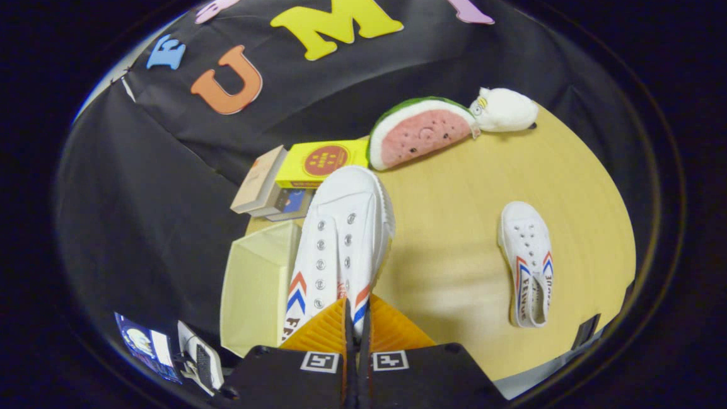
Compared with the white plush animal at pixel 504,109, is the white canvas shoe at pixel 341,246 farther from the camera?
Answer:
No.
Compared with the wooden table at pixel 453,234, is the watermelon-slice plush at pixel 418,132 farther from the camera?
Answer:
Yes.
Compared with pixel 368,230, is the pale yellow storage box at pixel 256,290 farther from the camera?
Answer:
Yes.
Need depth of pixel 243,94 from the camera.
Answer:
Approximately 576 mm.
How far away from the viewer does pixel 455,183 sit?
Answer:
Approximately 414 mm.
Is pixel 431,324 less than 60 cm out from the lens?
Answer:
Yes.
